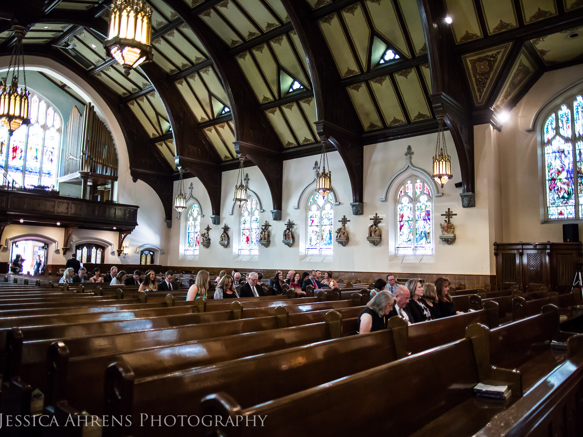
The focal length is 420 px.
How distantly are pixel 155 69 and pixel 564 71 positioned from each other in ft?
41.1

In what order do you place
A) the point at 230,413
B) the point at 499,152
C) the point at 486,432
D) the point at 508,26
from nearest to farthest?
1. the point at 230,413
2. the point at 486,432
3. the point at 508,26
4. the point at 499,152

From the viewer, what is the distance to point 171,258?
1934cm

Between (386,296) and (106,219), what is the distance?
1597 centimetres

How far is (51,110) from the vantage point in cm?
1887

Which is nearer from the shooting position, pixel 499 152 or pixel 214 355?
pixel 214 355

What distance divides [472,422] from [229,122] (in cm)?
1437

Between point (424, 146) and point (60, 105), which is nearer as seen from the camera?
point (424, 146)

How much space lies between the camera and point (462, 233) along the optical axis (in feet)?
36.6

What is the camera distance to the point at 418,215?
12.3 m

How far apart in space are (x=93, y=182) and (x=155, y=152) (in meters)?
2.90

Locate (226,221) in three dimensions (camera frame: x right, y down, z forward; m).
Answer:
(-2.73, 0.15, 17.41)

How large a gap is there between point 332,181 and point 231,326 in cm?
1131

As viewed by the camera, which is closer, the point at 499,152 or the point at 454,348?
the point at 454,348

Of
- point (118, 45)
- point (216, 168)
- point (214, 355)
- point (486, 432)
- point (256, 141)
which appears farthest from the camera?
point (216, 168)

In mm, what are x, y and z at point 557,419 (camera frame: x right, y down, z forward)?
(1175, 889, 1838)

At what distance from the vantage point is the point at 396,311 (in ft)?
13.3

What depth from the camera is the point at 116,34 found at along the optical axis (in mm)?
4933

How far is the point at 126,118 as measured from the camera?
18.1 metres

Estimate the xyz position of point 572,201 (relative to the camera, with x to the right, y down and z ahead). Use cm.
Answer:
(699, -43, 1035)

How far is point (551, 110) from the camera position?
426 inches

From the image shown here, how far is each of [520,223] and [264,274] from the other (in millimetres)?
8523

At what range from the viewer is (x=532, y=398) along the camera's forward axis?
164 cm
